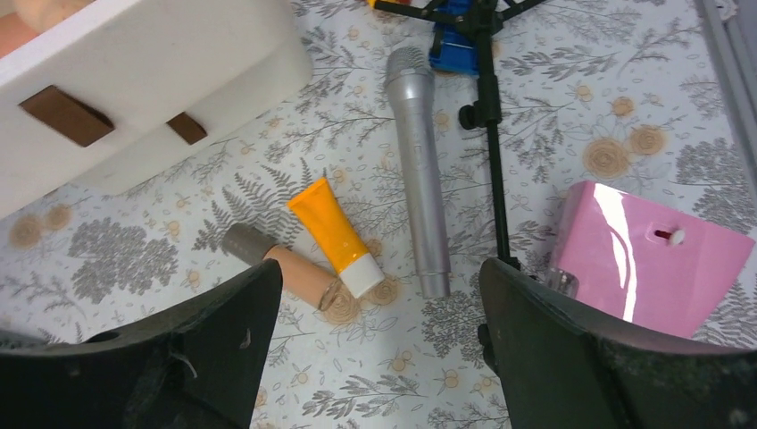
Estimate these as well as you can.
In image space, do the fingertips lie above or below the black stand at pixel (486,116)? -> Below
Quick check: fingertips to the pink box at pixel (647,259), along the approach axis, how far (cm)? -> About 5.8 cm
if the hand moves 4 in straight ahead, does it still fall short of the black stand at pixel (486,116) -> Yes
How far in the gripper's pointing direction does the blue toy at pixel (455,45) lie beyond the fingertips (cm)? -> About 28.4 cm
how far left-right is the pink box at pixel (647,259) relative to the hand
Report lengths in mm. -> 174 mm right
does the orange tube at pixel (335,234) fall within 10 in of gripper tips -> Yes
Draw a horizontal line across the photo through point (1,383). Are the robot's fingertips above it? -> Yes
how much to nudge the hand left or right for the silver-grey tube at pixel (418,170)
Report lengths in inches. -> 1.3 in right
